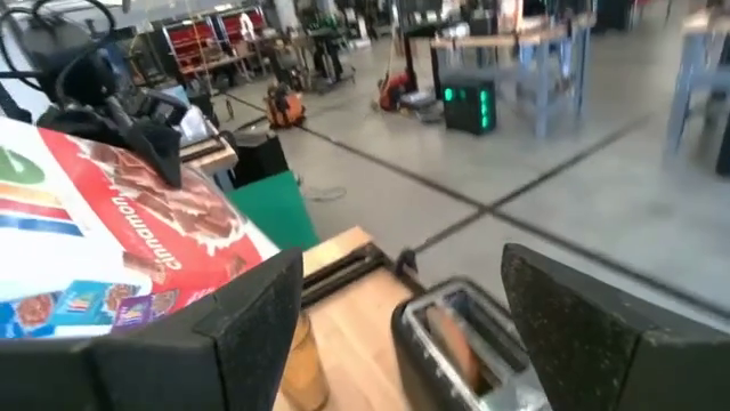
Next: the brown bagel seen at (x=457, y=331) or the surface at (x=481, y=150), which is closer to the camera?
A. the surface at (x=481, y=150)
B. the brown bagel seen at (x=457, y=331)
B. the brown bagel seen at (x=457, y=331)
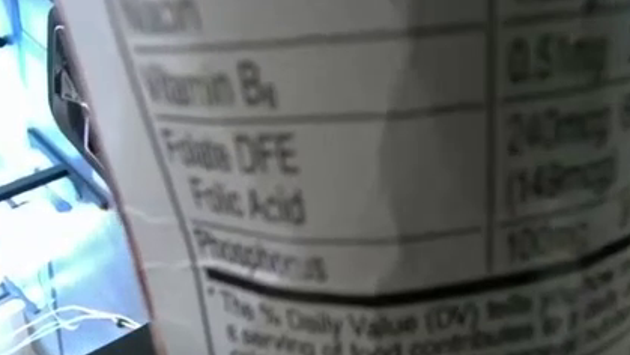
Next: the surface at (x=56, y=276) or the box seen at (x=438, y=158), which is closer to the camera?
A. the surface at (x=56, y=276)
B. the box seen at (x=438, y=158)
B. the box seen at (x=438, y=158)
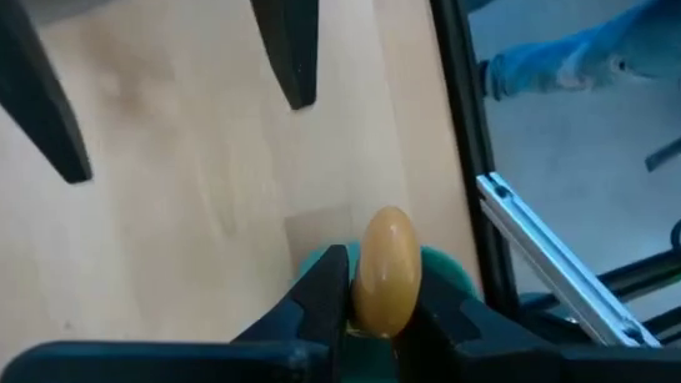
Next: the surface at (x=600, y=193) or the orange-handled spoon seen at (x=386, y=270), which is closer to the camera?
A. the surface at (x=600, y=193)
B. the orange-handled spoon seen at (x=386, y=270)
B. the orange-handled spoon seen at (x=386, y=270)
